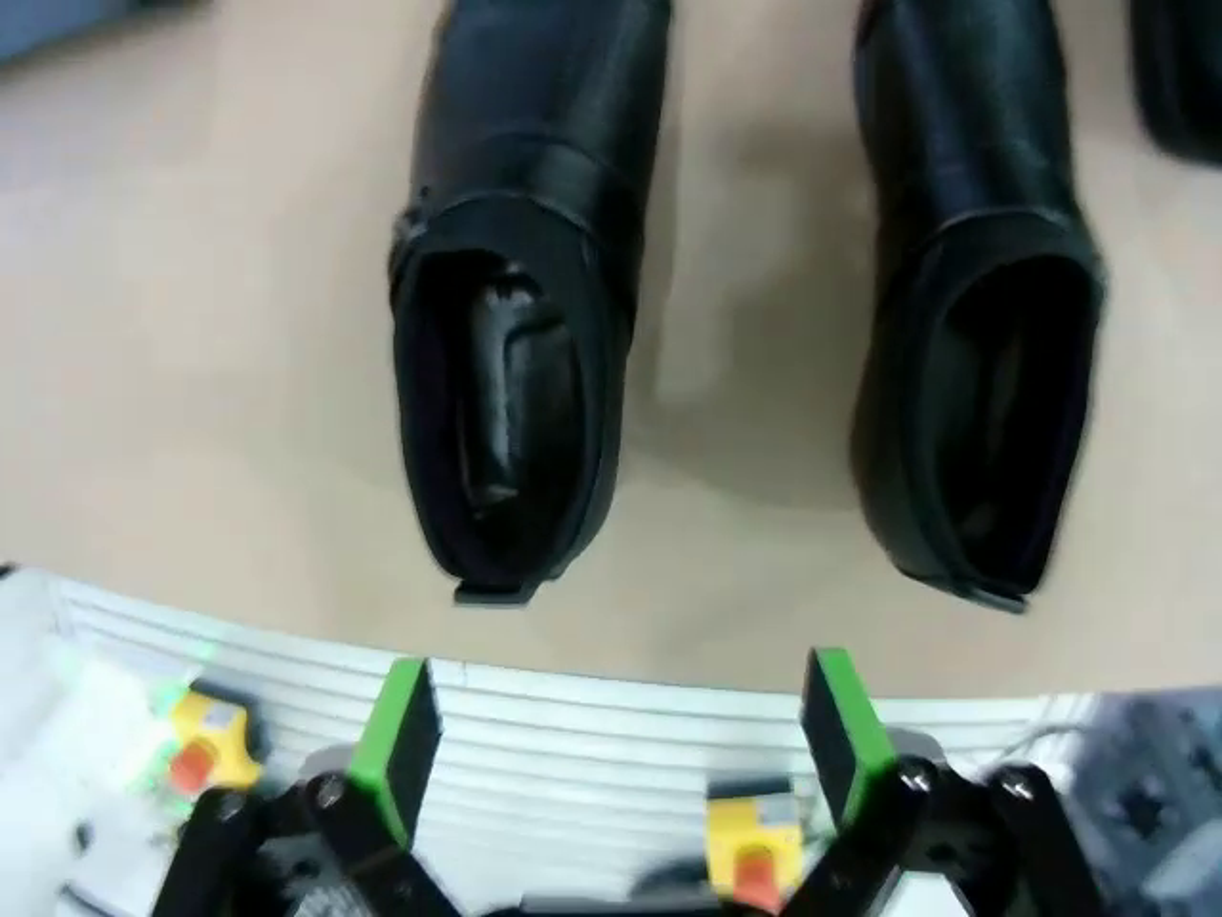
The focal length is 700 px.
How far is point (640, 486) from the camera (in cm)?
29.6
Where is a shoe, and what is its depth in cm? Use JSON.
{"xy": [520, 237], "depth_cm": 16.8}
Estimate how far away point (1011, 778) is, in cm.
9.3
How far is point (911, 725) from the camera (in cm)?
49.3
